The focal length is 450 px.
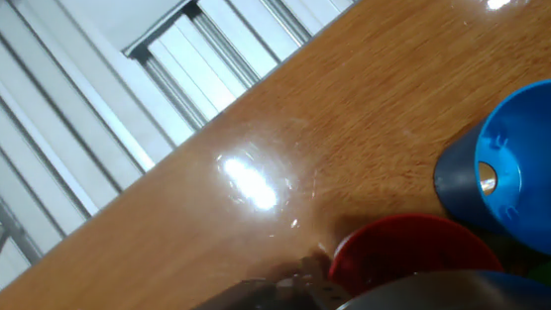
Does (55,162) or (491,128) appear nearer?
(491,128)

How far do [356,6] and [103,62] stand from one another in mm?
174

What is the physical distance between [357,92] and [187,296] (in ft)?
0.556

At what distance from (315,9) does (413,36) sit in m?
0.067

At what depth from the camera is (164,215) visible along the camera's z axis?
28.8cm

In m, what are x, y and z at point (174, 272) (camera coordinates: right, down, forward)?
(-0.064, 0.075, 0.283)

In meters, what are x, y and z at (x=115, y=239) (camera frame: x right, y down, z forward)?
(-0.103, 0.054, 0.288)

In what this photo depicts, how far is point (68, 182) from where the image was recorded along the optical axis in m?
0.297

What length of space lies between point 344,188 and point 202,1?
0.519 ft

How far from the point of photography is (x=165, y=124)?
298mm

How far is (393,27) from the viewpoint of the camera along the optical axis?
297mm

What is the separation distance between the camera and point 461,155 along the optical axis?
0.224m

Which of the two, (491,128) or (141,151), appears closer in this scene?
(491,128)

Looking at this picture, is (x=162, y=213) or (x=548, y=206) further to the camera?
(x=162, y=213)

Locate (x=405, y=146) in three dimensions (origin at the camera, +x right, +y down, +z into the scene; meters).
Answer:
(0.083, -0.006, 0.287)

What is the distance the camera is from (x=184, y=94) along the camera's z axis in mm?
300

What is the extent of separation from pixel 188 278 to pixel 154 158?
81 mm

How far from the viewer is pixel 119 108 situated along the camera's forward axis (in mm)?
301

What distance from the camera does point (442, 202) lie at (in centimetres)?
27.7

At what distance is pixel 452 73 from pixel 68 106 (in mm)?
254

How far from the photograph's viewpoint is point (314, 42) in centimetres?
29.8
